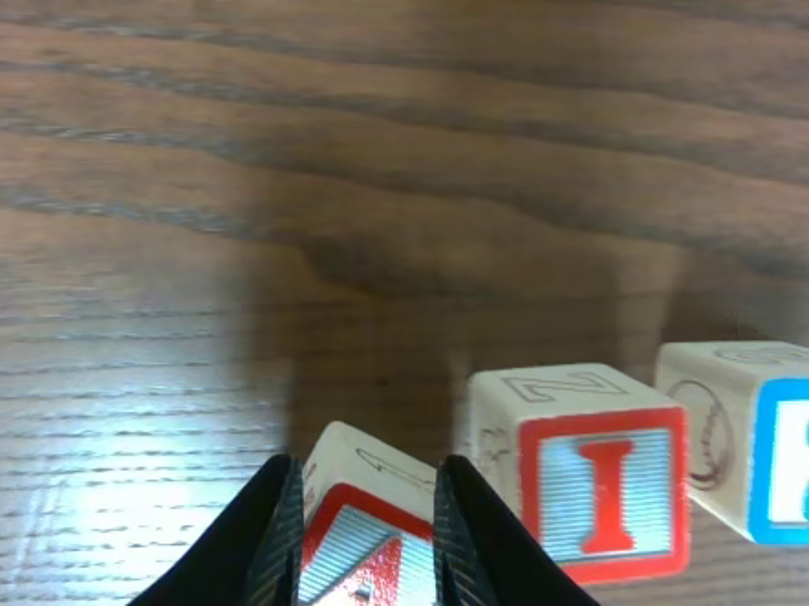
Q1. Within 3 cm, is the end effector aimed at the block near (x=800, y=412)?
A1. No.

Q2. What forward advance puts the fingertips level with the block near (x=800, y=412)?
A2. 0.008 m.

